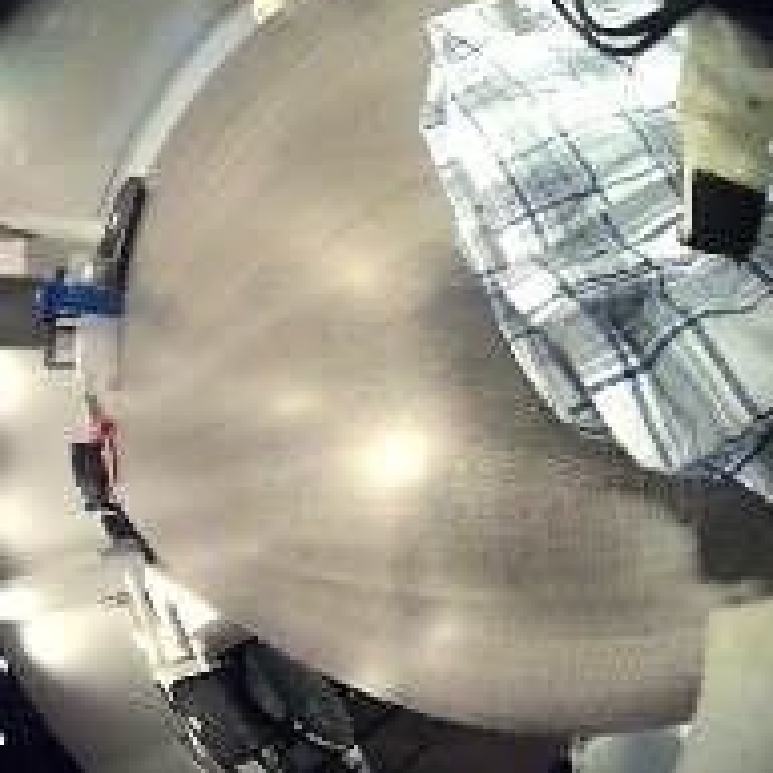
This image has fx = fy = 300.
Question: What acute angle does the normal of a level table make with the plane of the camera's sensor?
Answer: approximately 56°

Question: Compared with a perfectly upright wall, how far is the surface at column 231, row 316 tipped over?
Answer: approximately 90°

